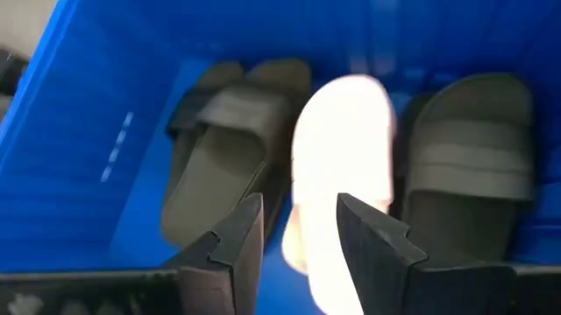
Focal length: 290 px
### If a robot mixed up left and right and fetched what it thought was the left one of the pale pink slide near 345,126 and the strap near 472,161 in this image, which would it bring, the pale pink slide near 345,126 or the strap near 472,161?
the strap

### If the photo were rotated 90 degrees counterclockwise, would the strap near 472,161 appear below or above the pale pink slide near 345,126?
above

